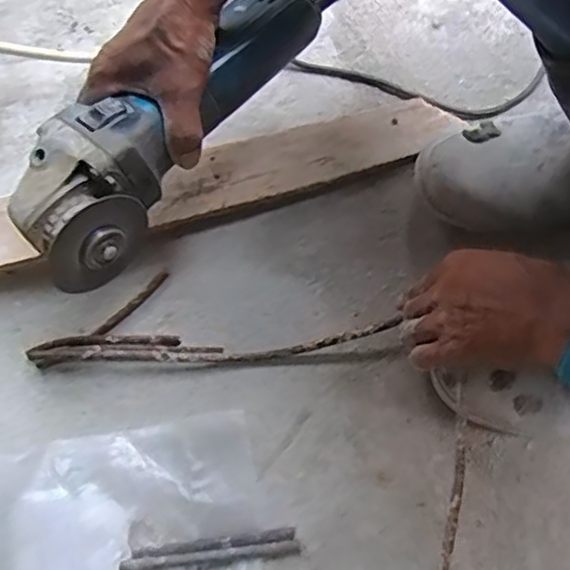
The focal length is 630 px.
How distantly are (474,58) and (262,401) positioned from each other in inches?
14.81

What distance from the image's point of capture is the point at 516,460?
1.566 ft

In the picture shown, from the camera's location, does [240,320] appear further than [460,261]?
Yes

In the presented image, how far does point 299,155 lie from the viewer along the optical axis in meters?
0.545

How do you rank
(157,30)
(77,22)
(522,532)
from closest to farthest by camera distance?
(157,30)
(522,532)
(77,22)

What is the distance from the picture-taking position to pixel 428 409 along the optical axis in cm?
49.0

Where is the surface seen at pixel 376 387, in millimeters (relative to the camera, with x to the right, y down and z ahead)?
(73, 78, 498)

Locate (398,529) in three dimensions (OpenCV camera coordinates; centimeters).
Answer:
(8.5, 17.4, 47.0)

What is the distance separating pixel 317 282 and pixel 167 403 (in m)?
0.148

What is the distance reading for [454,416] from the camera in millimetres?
487

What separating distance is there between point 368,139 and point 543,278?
22.5cm

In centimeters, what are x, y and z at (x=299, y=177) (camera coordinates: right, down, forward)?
(1.4, -9.4, 54.0)

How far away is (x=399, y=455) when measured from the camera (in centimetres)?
48.5

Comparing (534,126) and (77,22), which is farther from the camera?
(77,22)

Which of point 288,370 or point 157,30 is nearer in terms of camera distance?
point 157,30

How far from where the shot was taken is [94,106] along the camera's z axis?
42.4 cm

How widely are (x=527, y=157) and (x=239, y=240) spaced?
252 millimetres

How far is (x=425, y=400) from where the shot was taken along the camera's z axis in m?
0.492

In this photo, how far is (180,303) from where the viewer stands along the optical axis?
0.532 m

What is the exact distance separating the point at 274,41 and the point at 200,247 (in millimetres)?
180

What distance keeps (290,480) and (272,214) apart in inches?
8.45

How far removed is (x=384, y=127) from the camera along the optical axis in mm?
552

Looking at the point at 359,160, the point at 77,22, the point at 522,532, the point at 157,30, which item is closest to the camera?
the point at 157,30
